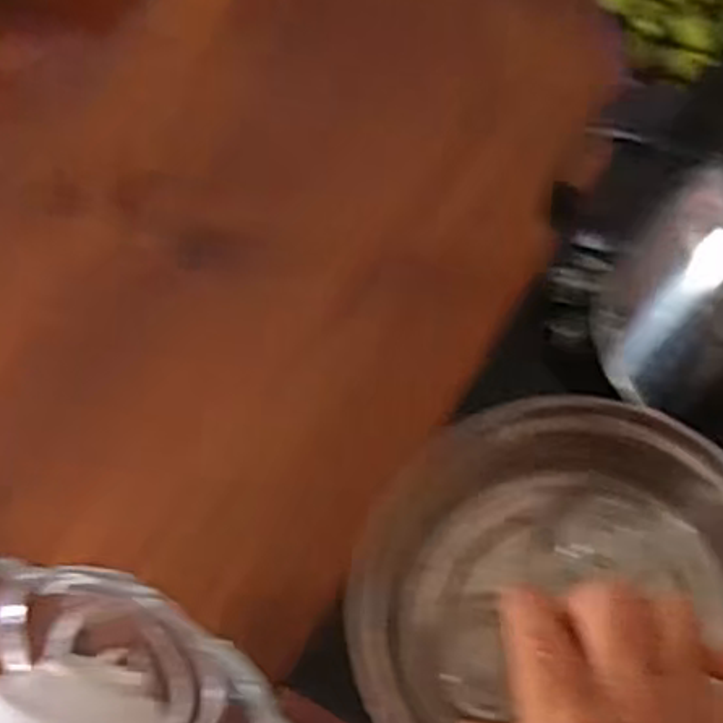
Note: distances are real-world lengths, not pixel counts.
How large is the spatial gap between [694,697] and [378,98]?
1.111 ft

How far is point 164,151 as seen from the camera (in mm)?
555

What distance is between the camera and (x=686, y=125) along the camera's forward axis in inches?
15.24

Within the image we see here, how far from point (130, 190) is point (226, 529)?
170mm

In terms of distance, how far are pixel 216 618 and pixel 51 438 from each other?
0.12m

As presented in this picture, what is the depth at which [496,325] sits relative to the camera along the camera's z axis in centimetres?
51.2

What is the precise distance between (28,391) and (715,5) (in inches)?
14.56

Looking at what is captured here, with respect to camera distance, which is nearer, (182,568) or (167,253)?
(182,568)

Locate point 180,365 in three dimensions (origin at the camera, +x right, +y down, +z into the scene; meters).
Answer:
(-0.083, 0.005, 0.522)

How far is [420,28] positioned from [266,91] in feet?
0.27

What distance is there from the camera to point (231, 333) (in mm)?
523

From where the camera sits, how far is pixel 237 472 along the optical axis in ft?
1.66

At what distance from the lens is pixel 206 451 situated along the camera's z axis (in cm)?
51.2

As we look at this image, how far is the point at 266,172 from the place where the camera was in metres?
0.54

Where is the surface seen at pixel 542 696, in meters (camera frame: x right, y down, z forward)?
(0.057, 0.106, 0.322)

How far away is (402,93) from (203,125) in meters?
0.10

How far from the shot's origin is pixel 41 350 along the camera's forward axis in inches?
20.86

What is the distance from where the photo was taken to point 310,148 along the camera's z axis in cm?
54.0

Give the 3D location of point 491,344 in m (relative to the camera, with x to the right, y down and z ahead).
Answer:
(0.062, -0.006, 0.510)
